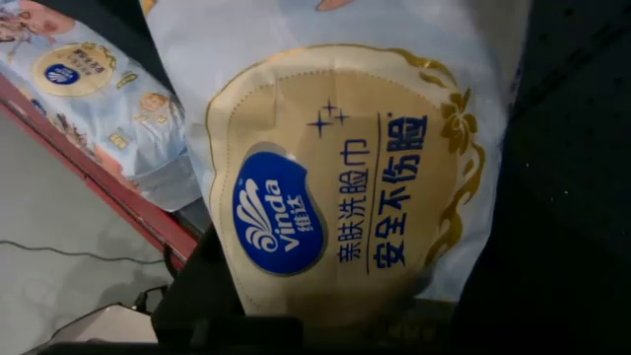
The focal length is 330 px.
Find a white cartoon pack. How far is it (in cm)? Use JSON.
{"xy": [89, 89], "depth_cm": 25.3}
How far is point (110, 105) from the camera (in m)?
0.250
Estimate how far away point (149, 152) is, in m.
0.239
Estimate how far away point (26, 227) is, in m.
1.134
